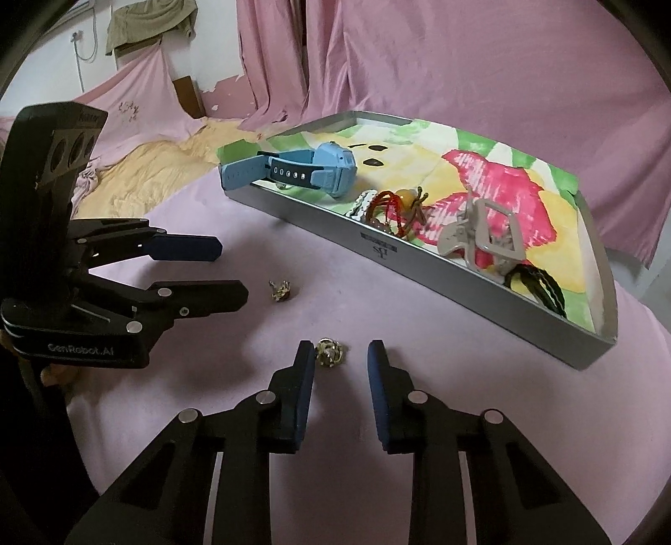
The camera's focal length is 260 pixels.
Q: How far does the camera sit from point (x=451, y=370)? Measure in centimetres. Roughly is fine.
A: 12 centimetres
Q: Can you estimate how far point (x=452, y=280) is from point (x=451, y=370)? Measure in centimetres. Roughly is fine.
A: 5 centimetres
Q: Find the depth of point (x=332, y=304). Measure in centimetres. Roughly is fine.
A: 15 centimetres
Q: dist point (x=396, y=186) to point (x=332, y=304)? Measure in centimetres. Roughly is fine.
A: 14 centimetres
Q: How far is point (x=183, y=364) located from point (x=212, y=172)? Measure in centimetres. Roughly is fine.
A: 26 centimetres
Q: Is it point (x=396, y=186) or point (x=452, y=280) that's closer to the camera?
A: point (x=452, y=280)
